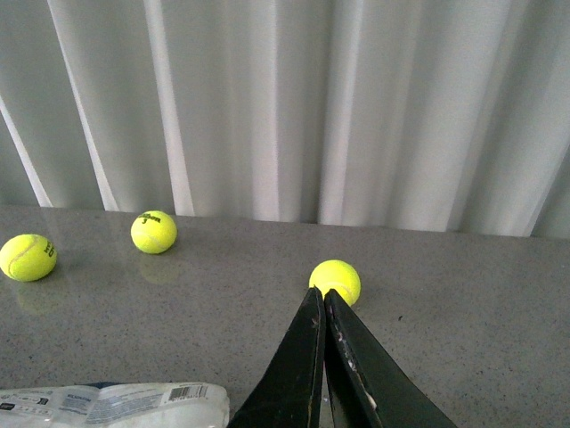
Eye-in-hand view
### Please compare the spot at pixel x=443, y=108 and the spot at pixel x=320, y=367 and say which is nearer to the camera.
Pretty sure it's the spot at pixel x=320, y=367.

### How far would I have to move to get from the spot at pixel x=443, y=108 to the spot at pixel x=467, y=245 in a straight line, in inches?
About 9.6 inches, straight-line.

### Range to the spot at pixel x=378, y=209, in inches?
It's 26.8 inches away.

